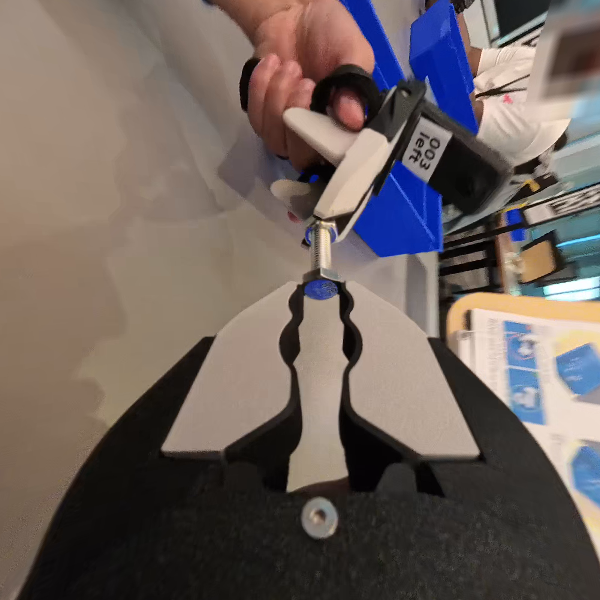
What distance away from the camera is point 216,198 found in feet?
0.94

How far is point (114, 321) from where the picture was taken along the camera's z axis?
0.683 ft

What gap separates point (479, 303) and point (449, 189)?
22.3cm

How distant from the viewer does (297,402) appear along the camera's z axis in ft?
0.24

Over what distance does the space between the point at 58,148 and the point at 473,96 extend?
1.35 m

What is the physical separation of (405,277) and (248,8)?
0.48m

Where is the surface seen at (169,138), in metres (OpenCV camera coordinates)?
(-0.105, -0.131, 0.260)

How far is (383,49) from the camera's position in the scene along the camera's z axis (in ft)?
1.36

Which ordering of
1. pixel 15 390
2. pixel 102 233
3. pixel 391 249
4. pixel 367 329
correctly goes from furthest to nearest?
pixel 391 249, pixel 102 233, pixel 15 390, pixel 367 329

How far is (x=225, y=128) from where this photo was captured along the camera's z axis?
1.007 feet

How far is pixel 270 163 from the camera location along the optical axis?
0.35 m

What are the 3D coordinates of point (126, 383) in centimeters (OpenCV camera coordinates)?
(-11.3, 5.6, 20.7)

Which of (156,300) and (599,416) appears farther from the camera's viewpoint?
(599,416)

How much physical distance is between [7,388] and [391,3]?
3.248 ft

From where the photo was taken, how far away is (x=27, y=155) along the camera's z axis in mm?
191

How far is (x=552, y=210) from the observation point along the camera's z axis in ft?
3.27

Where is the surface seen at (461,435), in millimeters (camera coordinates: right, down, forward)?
(36, 30, 63)

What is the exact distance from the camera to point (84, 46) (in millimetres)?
224

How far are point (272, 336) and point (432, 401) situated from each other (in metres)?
0.05

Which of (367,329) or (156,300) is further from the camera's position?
(156,300)

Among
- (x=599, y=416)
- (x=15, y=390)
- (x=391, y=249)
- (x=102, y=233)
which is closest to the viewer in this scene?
(x=15, y=390)

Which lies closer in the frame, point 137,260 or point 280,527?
point 280,527

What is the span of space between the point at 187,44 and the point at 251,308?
30.5cm
